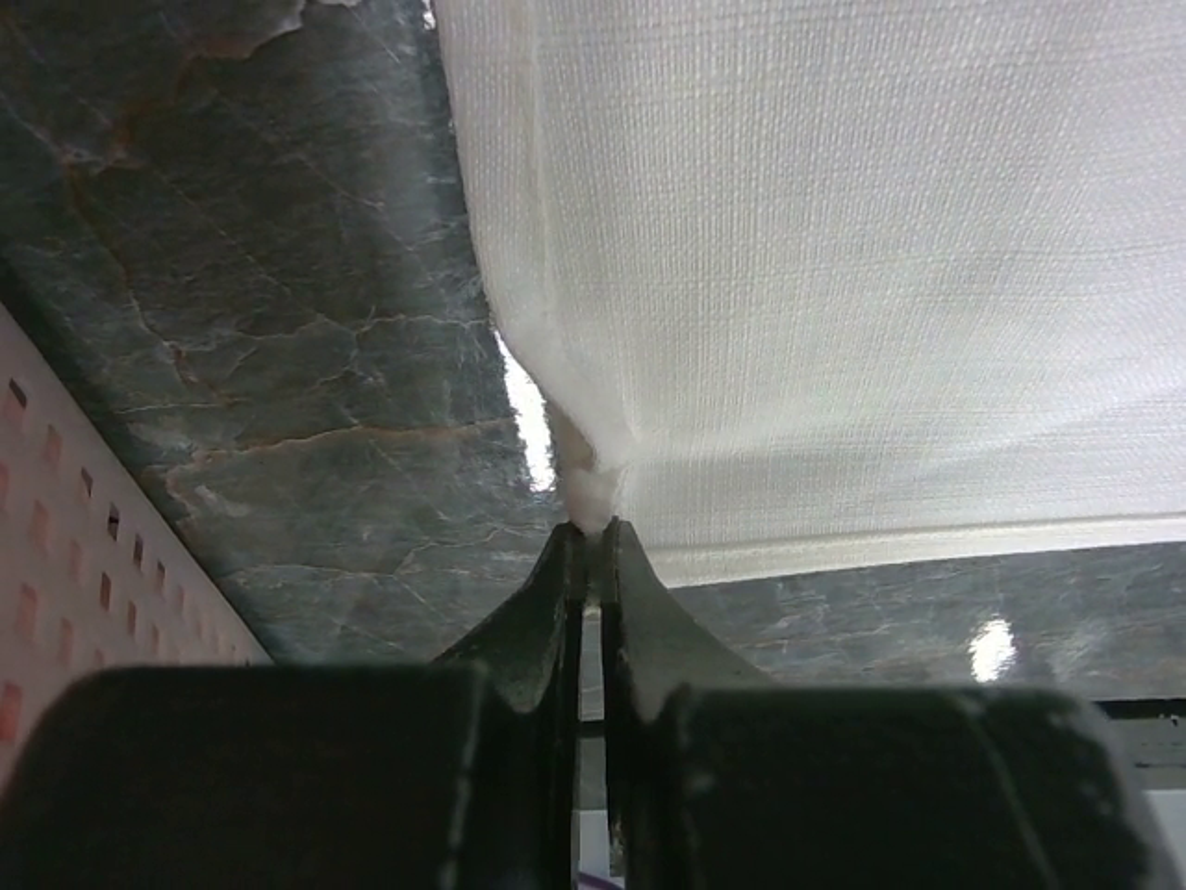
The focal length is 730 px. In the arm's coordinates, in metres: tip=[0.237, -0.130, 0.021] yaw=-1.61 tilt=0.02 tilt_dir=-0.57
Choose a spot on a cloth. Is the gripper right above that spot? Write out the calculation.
Cloth: pixel (834, 264)
Where the gripper would land: (595, 499)
Gap right in the picture: about 0.039 m
Gap up in the picture: about 0.059 m
Picture right, in the arm's axes = (cos(yaw), sin(yaw)) = (cos(-1.61), sin(-1.61)) = (-0.039, -0.999)
Picture up, in the arm's axes = (-sin(yaw), cos(yaw)) = (0.999, -0.039)
Move = gap right * picture right + gap up * picture up = 0.039 * (-0.039, -0.999) + 0.059 * (0.999, -0.039) = (0.057, -0.041) m
Target = tip + move = (0.237, -0.130) + (0.057, -0.041) = (0.294, -0.171) m
Distance to move = sqrt(0.057^2 + (-0.041)^2) = 0.070 m
Lined up (within 0.02 m)? 0.070 >= 0.02, so no
